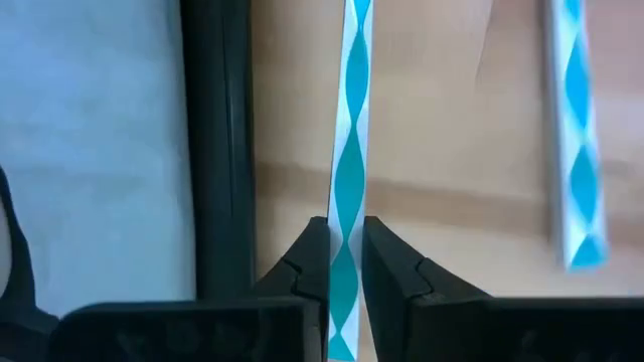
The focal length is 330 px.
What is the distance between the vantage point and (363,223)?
0.099 m

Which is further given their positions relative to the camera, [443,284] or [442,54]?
[442,54]

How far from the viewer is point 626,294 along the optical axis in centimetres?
13.3

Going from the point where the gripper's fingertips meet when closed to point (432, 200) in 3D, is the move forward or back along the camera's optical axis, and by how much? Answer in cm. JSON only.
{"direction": "forward", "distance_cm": 3.5}

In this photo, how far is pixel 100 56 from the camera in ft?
0.573

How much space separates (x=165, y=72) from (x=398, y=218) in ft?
0.458

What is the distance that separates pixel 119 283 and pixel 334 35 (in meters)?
0.193

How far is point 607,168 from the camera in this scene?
121mm

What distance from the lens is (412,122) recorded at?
13.6 cm

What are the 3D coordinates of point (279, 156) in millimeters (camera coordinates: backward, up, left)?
(-159, 12, 20)

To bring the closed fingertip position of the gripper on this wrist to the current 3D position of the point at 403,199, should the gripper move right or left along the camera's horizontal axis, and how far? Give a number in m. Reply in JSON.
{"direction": "right", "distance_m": 0.027}

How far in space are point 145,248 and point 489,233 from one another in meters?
0.191

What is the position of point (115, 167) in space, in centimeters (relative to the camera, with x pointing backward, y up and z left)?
(-19.3, 0.9, 12.1)

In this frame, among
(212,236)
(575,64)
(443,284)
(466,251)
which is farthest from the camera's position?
(212,236)

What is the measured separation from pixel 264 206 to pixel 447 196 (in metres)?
0.089

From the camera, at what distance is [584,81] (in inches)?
4.28

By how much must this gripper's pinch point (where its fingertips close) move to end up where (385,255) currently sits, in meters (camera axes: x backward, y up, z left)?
(0.033, 0.001, -0.005)

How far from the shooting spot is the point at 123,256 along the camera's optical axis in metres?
0.203

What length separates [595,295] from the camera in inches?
5.34

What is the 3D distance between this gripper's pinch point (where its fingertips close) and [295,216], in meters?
0.062

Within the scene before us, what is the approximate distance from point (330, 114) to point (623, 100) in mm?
106

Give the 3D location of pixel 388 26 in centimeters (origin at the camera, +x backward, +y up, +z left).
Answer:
(-12.7, 6.0, -2.7)

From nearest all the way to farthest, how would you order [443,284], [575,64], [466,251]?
[443,284] → [575,64] → [466,251]

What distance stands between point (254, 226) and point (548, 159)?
0.454 feet

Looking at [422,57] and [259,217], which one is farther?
[259,217]

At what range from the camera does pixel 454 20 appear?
120mm
